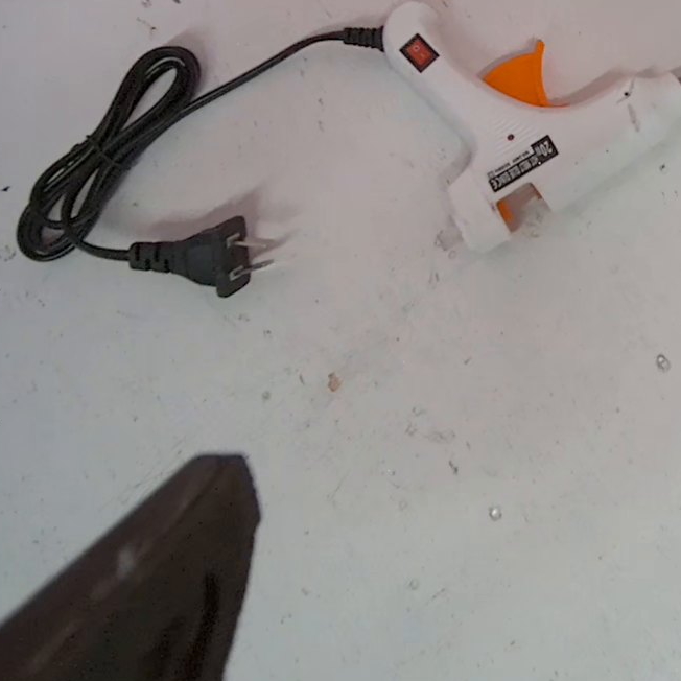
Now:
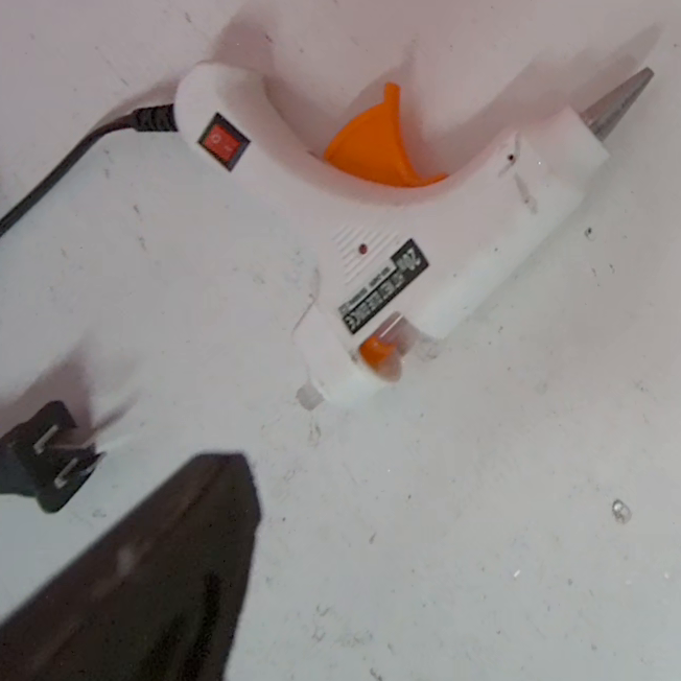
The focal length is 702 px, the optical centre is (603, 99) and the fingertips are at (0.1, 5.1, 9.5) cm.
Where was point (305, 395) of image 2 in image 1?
[444, 237]
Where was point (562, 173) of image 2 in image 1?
[660, 111]
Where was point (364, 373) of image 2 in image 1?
[497, 222]
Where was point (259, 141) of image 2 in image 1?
[445, 57]
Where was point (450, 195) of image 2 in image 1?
[579, 111]
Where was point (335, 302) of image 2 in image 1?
[484, 168]
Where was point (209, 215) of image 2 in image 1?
[377, 113]
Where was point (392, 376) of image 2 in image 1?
[514, 231]
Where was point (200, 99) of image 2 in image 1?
[405, 23]
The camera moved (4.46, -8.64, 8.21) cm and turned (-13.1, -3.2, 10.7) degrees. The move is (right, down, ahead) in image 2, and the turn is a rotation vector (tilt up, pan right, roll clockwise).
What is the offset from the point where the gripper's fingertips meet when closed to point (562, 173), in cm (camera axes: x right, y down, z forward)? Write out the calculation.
In image 1: (660, 111)
Lens distortion: small
With the camera's turn undone = (660, 111) rotated by (13.1, 3.2, -10.7) degrees = (687, -66)
Disparity in y = -66 - 173 = -239 px
Pixels from centre = -66 - 99 = -165 px
Depth = (focal length × move down - pixels from centre × move ahead) / disparity = (702 × (-8.64) - (-165) × 8.21) / (-239) = (-6065.28 - (-1354.65)) / (-239) = -4710.63 / (-239) = 19.7 cm
Right of the camera ≈ -1.1 cm
Down from the camera ≈ 1.9 cm
From the fingertips = (right, down, depth) - fingertips = (-1.1, 1.9, 19.7) - (0.1, 5.1, 9.5) = (-1.2, -3.2, 10.2) cm
Between the fingers? no
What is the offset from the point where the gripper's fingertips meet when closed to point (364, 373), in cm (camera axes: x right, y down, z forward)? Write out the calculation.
In image 1: (497, 222)
Lens distortion: small
With the camera's turn undone = (497, 222) rotated by (13.1, 3.2, -10.7) degrees = (547, 74)
Disparity in y = 74 - 373 = -299 px
Pixels from centre = 74 - 99 = -25 px
Depth = (focal length × move down - pixels from centre × move ahead) / disparity = (702 × (-8.64) - (-25) × 8.21) / (-299) = (-6065.28 - (-205.25)) / (-299) = -5860.03 / (-299) = 19.6 cm
Right of the camera ≈ -6.7 cm
Down from the camera ≈ 7.1 cm
From the fingertips = (right, down, depth) - fingertips = (-6.7, 7.1, 19.6) - (0.1, 5.1, 9.5) = (-6.8, 2.0, 10.1) cm
Between the fingers? no
